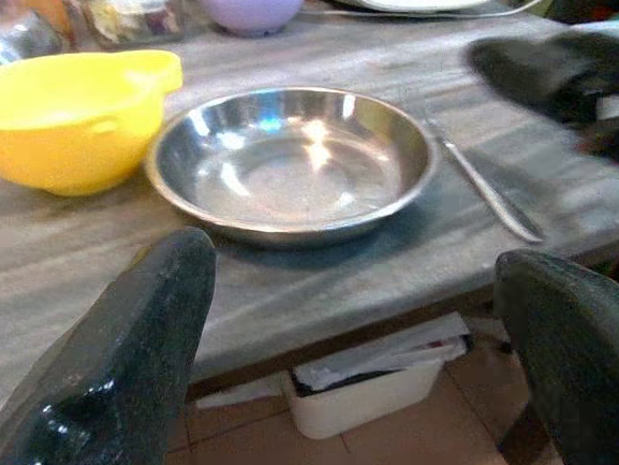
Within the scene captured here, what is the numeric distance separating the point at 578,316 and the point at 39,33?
0.44 m

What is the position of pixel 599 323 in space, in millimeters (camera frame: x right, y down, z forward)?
(45, 14, 66)

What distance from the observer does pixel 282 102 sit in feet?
0.98

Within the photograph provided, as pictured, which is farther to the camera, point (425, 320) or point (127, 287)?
point (425, 320)

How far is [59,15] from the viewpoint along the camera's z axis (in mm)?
434

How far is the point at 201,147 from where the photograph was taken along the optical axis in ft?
0.88

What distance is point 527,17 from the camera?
0.57 metres

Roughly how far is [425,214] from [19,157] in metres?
0.21

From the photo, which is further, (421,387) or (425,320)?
(421,387)

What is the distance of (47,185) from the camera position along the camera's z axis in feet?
0.77

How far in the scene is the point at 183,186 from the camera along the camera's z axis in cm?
24.2

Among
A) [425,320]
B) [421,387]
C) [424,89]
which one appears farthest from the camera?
[421,387]

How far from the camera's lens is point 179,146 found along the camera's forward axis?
10.11 inches

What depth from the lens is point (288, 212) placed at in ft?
0.82

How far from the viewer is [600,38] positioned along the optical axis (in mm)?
193

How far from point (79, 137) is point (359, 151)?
16.2cm

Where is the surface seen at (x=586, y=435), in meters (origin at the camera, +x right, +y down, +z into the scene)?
(0.045, 0.033, 0.068)

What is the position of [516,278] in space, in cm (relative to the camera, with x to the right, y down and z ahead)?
(4.3, 1.0, 8.9)

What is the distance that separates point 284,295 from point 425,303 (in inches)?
2.77

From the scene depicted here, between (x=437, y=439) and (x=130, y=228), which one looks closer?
(x=130, y=228)

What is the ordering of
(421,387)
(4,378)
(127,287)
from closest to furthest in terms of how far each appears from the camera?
(127,287) → (4,378) → (421,387)

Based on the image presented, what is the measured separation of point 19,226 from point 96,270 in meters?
0.06

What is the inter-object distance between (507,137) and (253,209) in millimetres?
201
